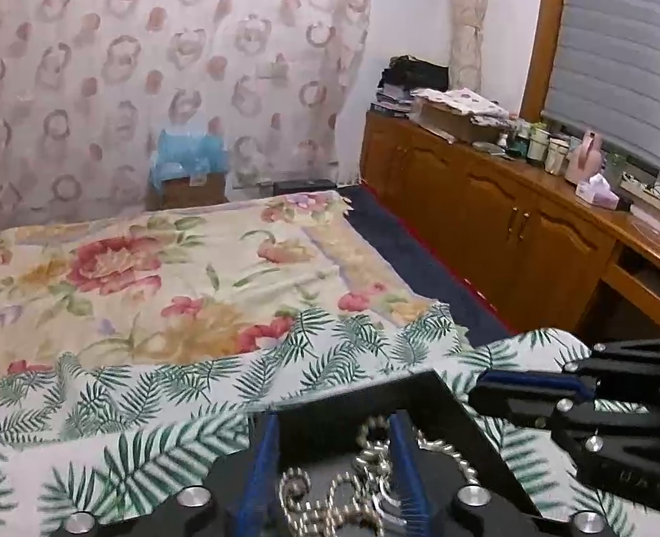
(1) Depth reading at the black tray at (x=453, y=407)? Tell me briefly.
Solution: About 0.8 feet from the camera.
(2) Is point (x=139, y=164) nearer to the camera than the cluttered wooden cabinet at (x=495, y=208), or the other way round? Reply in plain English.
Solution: The cluttered wooden cabinet at (x=495, y=208), by the look of it.
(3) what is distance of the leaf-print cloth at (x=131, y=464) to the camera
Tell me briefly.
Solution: About 0.7 feet.
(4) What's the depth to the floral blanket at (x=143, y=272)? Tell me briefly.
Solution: Depth: 3.0 feet.
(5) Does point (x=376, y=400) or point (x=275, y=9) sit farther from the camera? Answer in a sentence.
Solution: My answer is point (x=275, y=9).
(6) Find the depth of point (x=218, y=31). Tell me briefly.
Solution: Close to 5.2 feet.
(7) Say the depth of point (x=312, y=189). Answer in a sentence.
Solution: The depth is 6.9 feet.
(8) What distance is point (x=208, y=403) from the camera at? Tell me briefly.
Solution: 1.9 feet, roughly.
